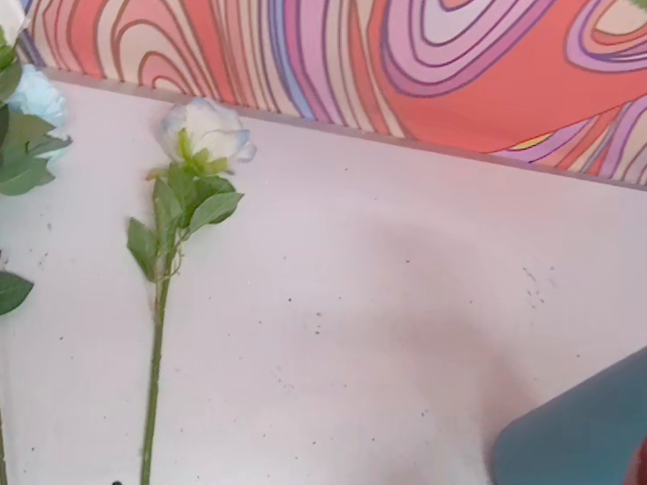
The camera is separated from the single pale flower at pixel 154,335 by 40.9 cm.
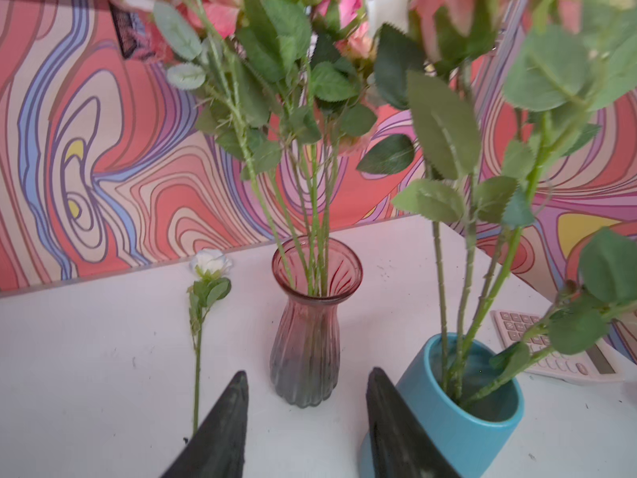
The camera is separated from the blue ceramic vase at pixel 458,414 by 19.3 cm.
